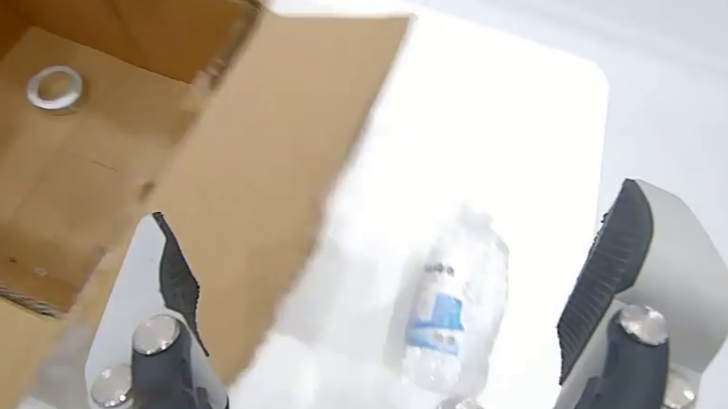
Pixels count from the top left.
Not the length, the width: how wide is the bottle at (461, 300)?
I'd put it at 3.0 inches.
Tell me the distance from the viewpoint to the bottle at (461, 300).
It's about 14.7 inches away.
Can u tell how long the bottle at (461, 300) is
around 5.9 inches
